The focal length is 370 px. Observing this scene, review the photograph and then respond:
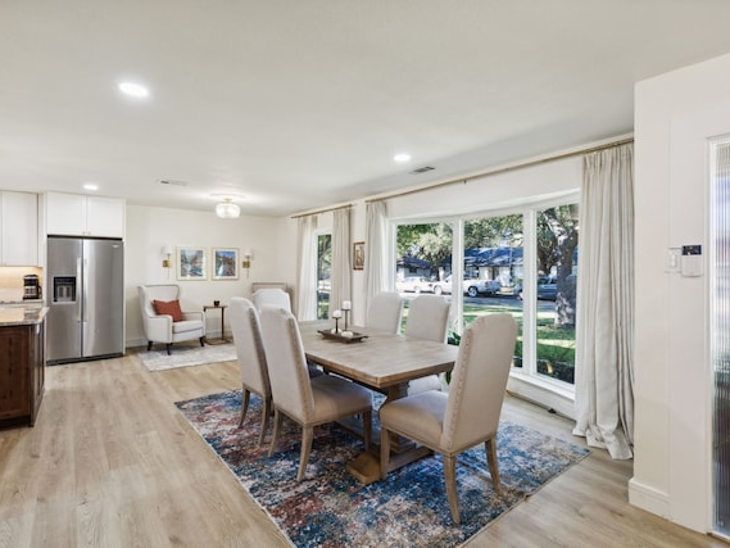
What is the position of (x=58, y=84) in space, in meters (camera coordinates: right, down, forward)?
(-1.75, -1.08, 2.08)

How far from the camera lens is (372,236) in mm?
5130

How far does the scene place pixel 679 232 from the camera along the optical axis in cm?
206

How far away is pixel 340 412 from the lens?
2.48 m

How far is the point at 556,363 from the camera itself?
3793 mm

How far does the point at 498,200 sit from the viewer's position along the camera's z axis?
3839mm

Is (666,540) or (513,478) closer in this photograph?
(666,540)

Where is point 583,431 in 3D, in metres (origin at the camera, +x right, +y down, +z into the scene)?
(1.74, 1.26, 3.04)

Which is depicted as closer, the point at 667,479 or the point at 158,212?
the point at 667,479

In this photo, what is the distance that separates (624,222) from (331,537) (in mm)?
2858

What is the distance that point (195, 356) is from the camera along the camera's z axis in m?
5.55

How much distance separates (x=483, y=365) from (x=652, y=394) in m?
1.01

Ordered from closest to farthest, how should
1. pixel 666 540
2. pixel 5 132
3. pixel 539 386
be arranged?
pixel 666 540
pixel 5 132
pixel 539 386

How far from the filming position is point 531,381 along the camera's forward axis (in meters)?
3.85

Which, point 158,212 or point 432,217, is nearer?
point 432,217

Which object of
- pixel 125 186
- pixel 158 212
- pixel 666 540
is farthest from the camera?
pixel 158 212

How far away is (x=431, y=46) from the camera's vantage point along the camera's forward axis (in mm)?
1779

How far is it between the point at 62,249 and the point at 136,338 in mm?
1891

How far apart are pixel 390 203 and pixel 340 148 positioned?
6.34 ft

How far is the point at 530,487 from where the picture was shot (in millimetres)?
2337

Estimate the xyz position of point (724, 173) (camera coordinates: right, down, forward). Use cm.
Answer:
(182, -51, 195)

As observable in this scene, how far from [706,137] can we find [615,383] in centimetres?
177

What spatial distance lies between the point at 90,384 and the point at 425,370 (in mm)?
4040
